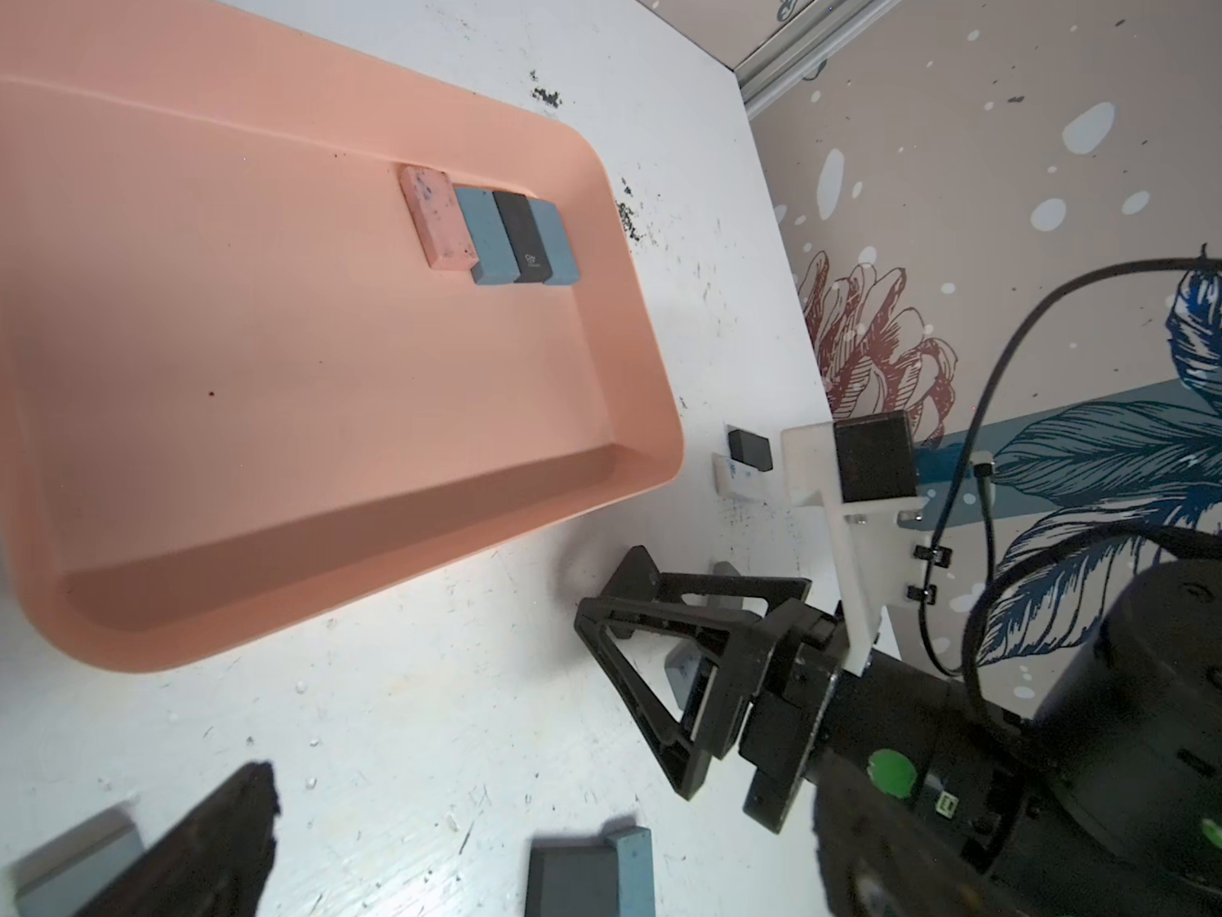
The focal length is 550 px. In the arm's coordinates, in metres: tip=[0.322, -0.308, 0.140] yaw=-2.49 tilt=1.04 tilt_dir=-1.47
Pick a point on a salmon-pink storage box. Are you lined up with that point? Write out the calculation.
Salmon-pink storage box: pixel (275, 418)
Where the gripper would land if lowered vertically: (291, 742)
Error right in the picture ≈ -0.023 m
Error up in the picture ≈ 0.102 m
Picture right, in the arm's axes = (cos(yaw), sin(yaw)) = (cos(-2.49), sin(-2.49)) = (-0.795, -0.606)
Picture up, in the arm's axes = (-sin(yaw), cos(yaw)) = (0.606, -0.795)
Move = error right × picture right + error up × picture up = -0.023 × (-0.795, -0.606) + 0.102 × (0.606, -0.795) = (0.080, -0.067) m
Target = tip + move = (0.322, -0.308) + (0.080, -0.067) = (0.402, -0.375) m
Length of the move = √(0.080² + (-0.067)²) = 0.104 m
Lined up (within 0.02 m)? 0.104 ≥ 0.02, so no
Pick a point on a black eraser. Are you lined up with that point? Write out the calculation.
Black eraser: pixel (514, 207)
Where the gripper would land if lowered vertically: (291, 742)
Error right in the picture ≈ 0.071 m
Error up in the picture ≈ 0.243 m
Picture right, in the arm's axes = (cos(yaw), sin(yaw)) = (cos(-2.49), sin(-2.49)) = (-0.795, -0.606)
Picture up, in the arm's axes = (-sin(yaw), cos(yaw)) = (0.606, -0.795)
Move = error right × picture right + error up × picture up = 0.071 × (-0.795, -0.606) + 0.243 × (0.606, -0.795) = (0.091, -0.236) m
Target = tip + move = (0.322, -0.308) + (0.091, -0.236) = (0.413, -0.544) m
Length of the move = √(0.091² + (-0.236)²) = 0.253 m
Lined up (within 0.02 m)? 0.253 ≥ 0.02, so no
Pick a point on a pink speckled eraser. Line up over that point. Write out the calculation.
Pink speckled eraser: pixel (427, 187)
Where the gripper would land if lowered vertically: (291, 742)
Error right in the picture ≈ 0.021 m
Error up in the picture ≈ 0.223 m
Picture right, in the arm's axes = (cos(yaw), sin(yaw)) = (cos(-2.49), sin(-2.49)) = (-0.795, -0.606)
Picture up, in the arm's axes = (-sin(yaw), cos(yaw)) = (0.606, -0.795)
Move = error right × picture right + error up × picture up = 0.021 × (-0.795, -0.606) + 0.223 × (0.606, -0.795) = (0.118, -0.190) m
Target = tip + move = (0.322, -0.308) + (0.118, -0.190) = (0.440, -0.498) m
Length of the move = √(0.118² + (-0.190)²) = 0.224 m
Lined up to begin with (within 0.02 m)? 0.224 ≥ 0.02, so no
